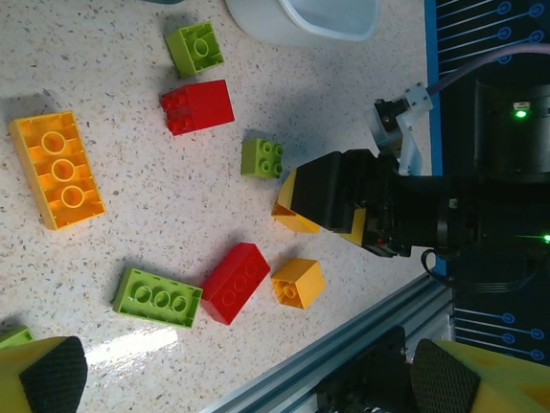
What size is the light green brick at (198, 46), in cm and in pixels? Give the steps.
Actual size ~ 3.7 cm
Opposite edges: (172, 57), (216, 40)
Apparent size = sqrt((216 - 172)**2 + (57 - 40)**2) = 47 px
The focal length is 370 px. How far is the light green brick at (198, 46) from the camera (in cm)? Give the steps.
Depth = focal length * actual size / apparent size = 370 * 3.7 / 47 = 29.1 cm
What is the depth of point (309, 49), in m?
0.395
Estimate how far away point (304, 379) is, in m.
0.404
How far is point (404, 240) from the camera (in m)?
0.290
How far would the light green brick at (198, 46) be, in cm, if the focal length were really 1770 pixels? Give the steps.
Depth = focal length * actual size / apparent size = 1770 * 3.7 / 47 = 139.3 cm
